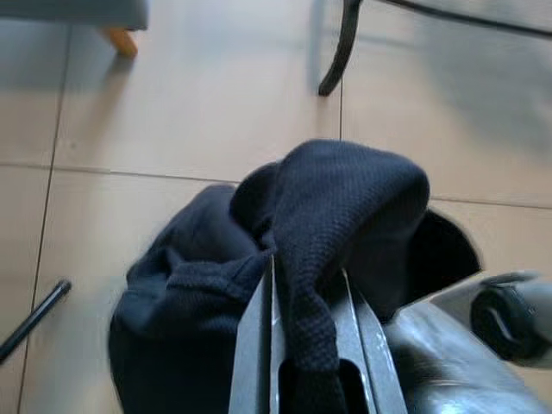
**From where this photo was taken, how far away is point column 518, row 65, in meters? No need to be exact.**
0.93 meters.

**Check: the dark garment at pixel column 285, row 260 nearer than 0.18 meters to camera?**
Yes.

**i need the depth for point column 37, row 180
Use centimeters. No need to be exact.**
67 centimeters.

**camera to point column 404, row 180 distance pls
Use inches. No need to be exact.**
4 inches.

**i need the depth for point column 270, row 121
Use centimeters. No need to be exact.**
77 centimeters.

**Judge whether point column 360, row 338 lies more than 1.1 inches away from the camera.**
Yes.

